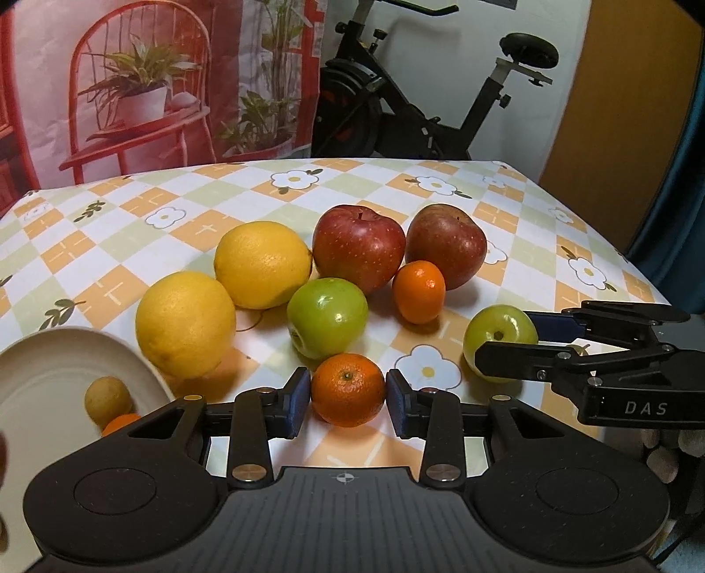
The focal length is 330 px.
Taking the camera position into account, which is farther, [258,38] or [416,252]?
[258,38]

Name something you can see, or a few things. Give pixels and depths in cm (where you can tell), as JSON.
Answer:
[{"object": "cream plate", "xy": [44, 370]}, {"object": "small tangerine", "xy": [347, 388], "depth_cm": 14.3}, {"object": "exercise bike", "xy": [397, 110], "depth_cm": 109.6}, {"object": "small tan fruit", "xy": [107, 398], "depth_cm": 12.8}]

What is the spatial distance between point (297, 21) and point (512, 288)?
3.692 feet

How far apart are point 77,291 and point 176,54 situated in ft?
2.456

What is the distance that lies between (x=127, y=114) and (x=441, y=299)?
2.701ft

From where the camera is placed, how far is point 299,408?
0.119 m

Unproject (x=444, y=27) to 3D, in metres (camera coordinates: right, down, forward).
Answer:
(0.417, -1.138, 0.994)

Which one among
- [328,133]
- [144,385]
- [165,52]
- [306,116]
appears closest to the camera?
[144,385]

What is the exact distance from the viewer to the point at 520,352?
5.93 inches

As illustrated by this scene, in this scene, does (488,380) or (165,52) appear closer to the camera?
(488,380)

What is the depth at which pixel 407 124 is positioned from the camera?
1090 mm

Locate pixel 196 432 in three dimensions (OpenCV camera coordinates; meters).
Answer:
(-0.041, 0.037, 0.078)

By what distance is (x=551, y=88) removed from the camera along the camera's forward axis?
3.044 feet

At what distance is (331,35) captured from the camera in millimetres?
1028

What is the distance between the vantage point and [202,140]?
825 millimetres

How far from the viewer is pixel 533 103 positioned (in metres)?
1.009

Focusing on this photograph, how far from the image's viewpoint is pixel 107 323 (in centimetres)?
19.1

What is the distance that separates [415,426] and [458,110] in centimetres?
145.1
